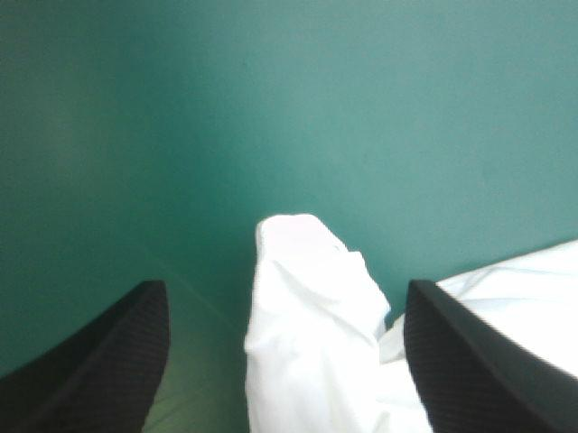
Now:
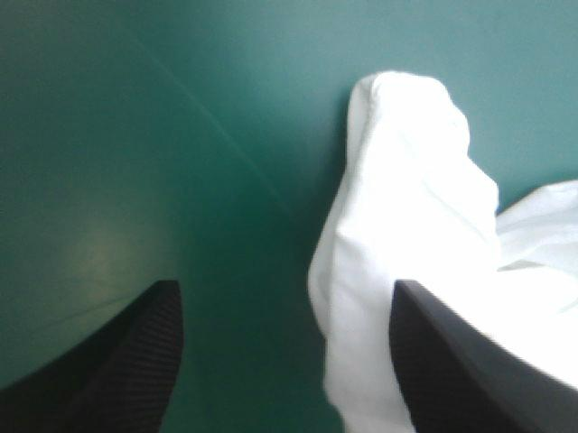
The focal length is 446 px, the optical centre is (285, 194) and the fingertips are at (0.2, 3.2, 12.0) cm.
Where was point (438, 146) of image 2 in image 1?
[321, 267]
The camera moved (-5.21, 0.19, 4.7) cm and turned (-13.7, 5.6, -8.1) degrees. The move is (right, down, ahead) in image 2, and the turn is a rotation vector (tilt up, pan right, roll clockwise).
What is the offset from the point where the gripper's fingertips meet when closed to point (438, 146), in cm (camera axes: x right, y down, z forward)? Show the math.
Same point in image 1: (321, 267)
Lens distortion: small
Corrected for the turn = (321, 267) rotated by (13.7, -5.6, 8.1) degrees = (274, 161)
Parallax in x = 274 - 438 = -164 px
Pixels from centre = 274 - 285 = -11 px
Depth = (focal length * move right - pixels from centre * move ahead) / parallax = (446 * (-5.21) - (-11) * 4.7) / (-164) = (-2323.66 - (-51.7)) / (-164) = -2271.96 / (-164) = 13.9 cm
Right of the camera = (x - centre x) * depth / focal length = (438 - 285) * 13.9 / 446 = 4.8 cm
Down from the camera = (y - centre y) * depth / focal length = (146 - 194) * 13.9 / 446 = -1.5 cm
From the fingertips = (right, down, depth) - fingertips = (4.8, -1.5, 13.9) - (0.2, 3.2, 12.0) = (4.6, -4.7, 1.9) cm
Is that point where the fingertips would close? no
